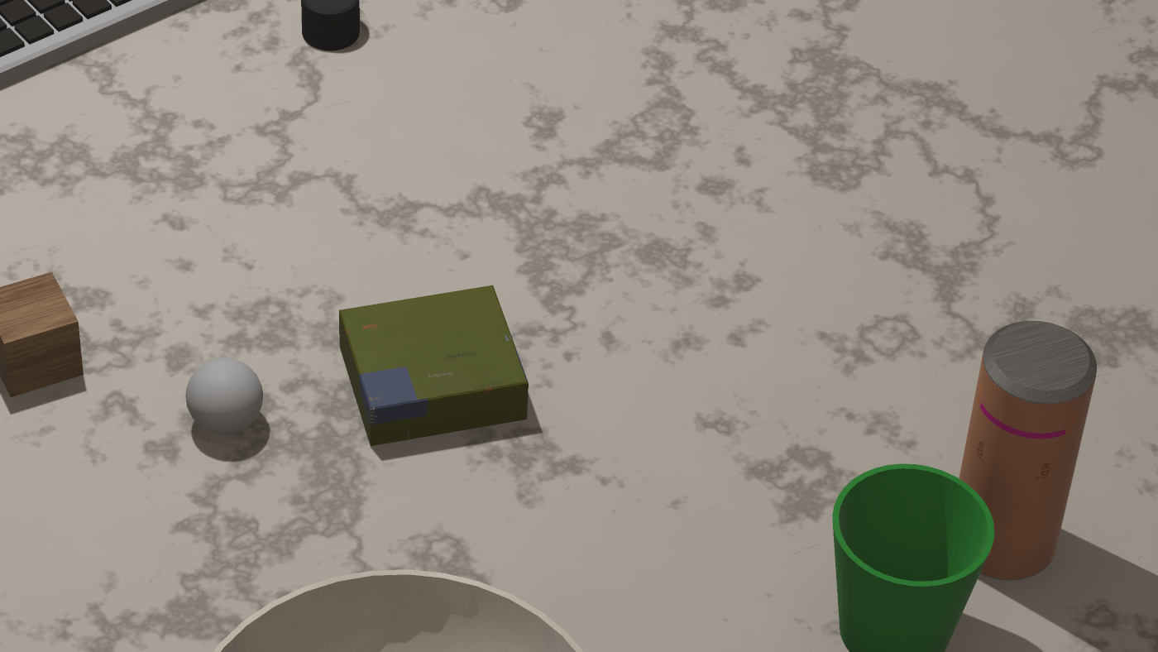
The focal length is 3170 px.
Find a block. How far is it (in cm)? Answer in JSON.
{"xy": [37, 336], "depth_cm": 158.6}
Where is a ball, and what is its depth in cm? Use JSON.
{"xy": [224, 395], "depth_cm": 156.8}
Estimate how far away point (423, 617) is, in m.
1.464
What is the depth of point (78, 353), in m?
1.607
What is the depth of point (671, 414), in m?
1.618
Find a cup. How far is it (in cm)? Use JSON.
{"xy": [909, 544], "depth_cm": 152.0}
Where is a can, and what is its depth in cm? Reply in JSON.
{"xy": [1027, 439], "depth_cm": 147.3}
